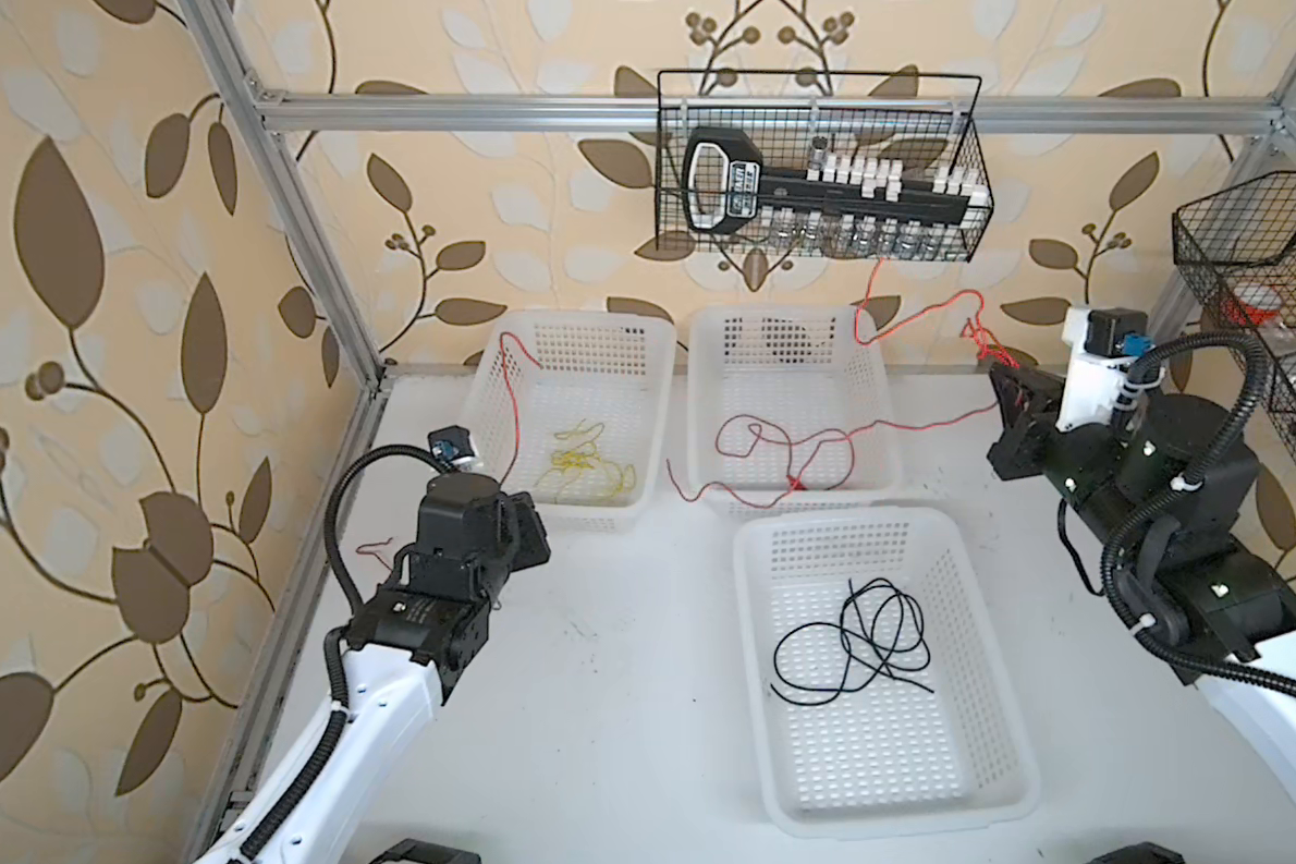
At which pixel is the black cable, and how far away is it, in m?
(877, 634), 0.930 m
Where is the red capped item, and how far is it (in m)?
(1252, 305), 0.816 m
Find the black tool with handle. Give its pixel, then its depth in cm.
(728, 186), 85.3 cm
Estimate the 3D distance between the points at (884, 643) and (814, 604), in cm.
9.5
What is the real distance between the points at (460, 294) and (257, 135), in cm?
30.7
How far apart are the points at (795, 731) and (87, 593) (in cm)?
69.4
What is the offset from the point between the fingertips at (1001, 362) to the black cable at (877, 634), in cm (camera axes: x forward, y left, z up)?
24.5, 5.3, -28.8
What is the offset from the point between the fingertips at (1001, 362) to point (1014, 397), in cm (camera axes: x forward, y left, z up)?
-1.5, -0.5, -3.1
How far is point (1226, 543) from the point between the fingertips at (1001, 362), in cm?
22.5
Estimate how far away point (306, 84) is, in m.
0.93
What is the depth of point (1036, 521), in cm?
105.7
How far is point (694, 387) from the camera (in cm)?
106.2
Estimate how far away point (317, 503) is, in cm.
113.7
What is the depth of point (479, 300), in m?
1.17
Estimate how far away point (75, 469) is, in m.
0.70
